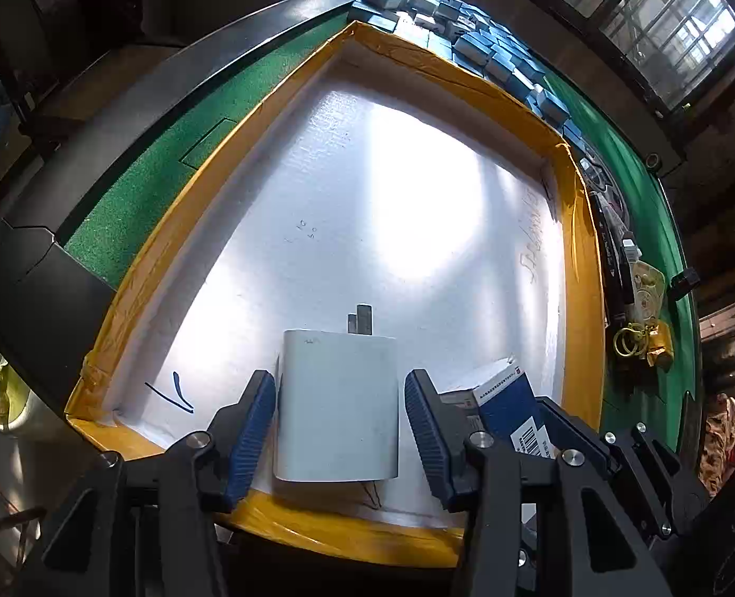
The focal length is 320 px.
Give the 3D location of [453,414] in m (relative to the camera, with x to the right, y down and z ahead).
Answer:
(0.027, 0.035, 0.093)

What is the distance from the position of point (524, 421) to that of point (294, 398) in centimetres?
10.1

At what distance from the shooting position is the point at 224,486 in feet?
0.203

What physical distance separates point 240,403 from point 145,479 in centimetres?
4.1

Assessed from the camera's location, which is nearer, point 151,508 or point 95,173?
point 151,508

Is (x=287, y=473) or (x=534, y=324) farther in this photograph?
(x=534, y=324)

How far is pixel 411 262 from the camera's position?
177 millimetres

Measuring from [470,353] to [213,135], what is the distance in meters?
0.206

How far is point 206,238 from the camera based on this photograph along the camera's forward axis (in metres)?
0.139

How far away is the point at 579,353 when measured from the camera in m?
0.173

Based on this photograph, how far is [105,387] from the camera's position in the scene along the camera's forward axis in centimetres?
8.2

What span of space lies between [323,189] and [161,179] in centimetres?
9.8

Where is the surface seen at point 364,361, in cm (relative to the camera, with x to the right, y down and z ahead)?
(-0.1, 2.3, 11.7)

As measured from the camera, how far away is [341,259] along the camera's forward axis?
6.40 inches

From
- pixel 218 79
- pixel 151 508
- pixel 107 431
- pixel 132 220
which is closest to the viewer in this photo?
pixel 151 508

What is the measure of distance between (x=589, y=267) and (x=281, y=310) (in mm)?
202

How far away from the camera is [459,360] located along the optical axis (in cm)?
16.7

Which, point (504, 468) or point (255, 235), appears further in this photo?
point (255, 235)

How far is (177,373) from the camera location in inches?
4.63

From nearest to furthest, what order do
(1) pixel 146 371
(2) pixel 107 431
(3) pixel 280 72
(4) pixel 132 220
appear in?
(2) pixel 107 431 < (1) pixel 146 371 < (4) pixel 132 220 < (3) pixel 280 72

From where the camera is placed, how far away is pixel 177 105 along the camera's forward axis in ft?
0.544

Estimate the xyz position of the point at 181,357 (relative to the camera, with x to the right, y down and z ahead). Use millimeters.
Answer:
(-78, 26, 120)

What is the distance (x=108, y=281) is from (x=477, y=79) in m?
0.305
